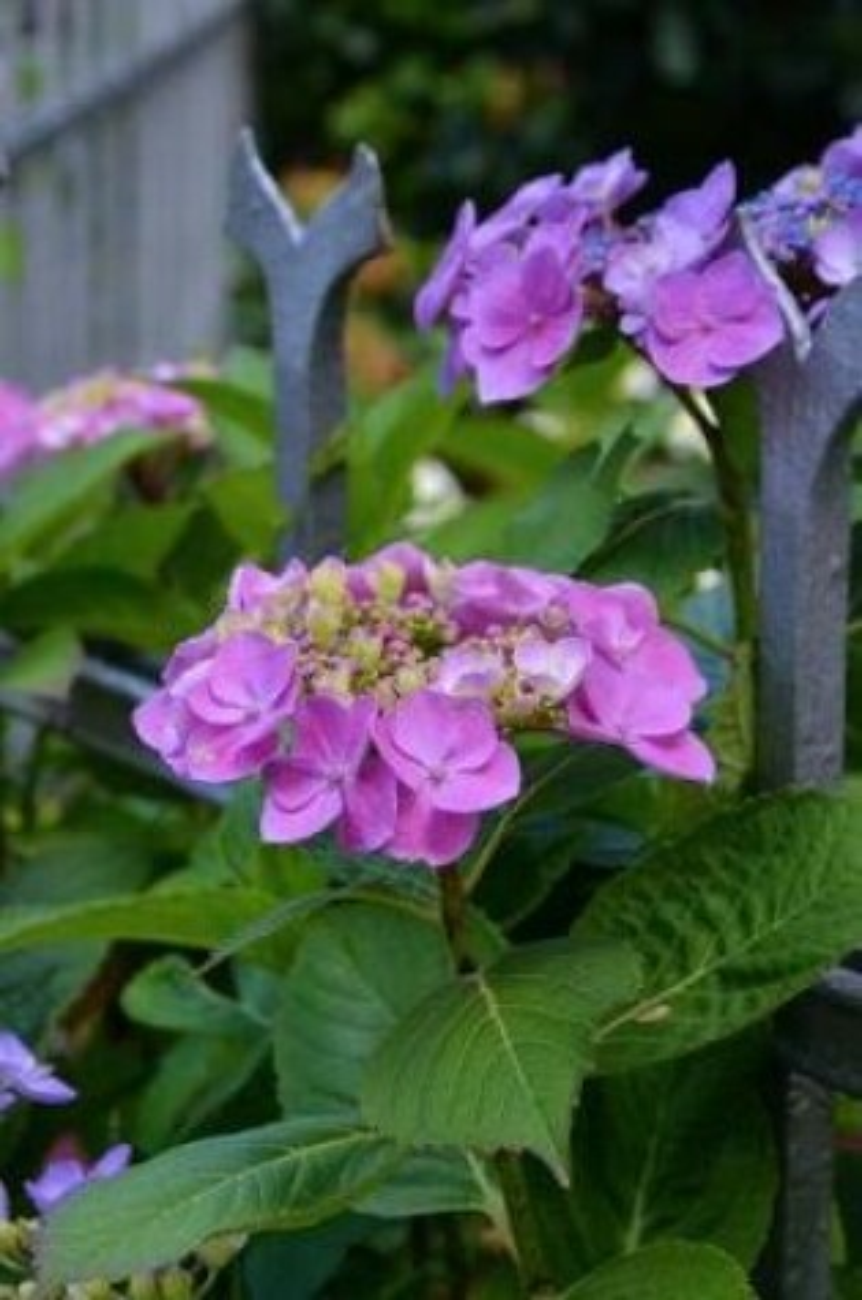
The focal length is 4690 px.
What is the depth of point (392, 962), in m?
1.28
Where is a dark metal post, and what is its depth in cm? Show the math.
Position in the image: (310, 324)
Opposite edges: (244, 132), (316, 554)
Apparent size = sqrt((316 - 244)^2 + (554 - 132)^2) = 428 px
Real size ≈ 13.5 cm
Distance = focal length * real size / apparent size = 4690 * 13.5 / 428 = 147.9 cm
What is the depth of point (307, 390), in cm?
148.6
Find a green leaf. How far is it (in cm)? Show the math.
Position in the image: (212, 1197)
Opposite edges: (42, 1249), (389, 1142)
Apparent size = sqrt((389 - 42)^2 + (1249 - 1142)^2) = 363 px
Real size ≈ 8.8 cm
Distance = focal length * real size / apparent size = 4690 * 8.8 / 363 = 113.7 cm
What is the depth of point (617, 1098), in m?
1.23
